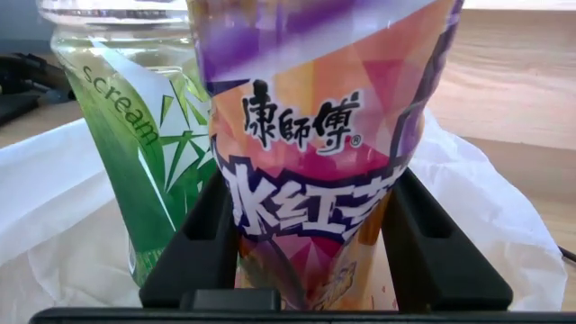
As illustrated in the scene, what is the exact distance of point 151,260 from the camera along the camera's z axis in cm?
15.0

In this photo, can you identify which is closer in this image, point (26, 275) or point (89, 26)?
point (89, 26)

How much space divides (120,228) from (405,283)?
208 mm

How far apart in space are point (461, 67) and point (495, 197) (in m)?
0.28

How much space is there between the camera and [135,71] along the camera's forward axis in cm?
9.8

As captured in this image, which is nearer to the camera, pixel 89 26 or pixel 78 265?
pixel 89 26

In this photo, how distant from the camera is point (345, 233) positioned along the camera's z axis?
0.08 metres

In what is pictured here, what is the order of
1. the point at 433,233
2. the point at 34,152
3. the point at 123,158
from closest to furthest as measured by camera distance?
the point at 433,233 < the point at 123,158 < the point at 34,152

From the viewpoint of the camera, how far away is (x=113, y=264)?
19.9 centimetres

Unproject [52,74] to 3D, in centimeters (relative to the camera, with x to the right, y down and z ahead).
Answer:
(-41.5, -15.3, 51.2)

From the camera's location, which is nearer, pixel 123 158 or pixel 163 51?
pixel 163 51

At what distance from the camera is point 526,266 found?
0.436 ft

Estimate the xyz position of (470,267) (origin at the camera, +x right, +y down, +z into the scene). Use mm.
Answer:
(44, 26, 71)

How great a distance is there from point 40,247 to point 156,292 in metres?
0.19

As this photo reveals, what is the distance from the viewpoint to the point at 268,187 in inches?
2.83

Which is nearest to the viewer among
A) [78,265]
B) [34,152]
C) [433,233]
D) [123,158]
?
[433,233]

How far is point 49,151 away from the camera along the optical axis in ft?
0.57

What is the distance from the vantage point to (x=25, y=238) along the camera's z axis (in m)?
0.18

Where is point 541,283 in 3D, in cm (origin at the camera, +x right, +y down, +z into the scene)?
(10.9, 5.3, 12.7)

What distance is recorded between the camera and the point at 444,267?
7.1cm

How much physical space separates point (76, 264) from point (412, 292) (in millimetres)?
216

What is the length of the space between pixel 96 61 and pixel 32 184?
0.13 metres
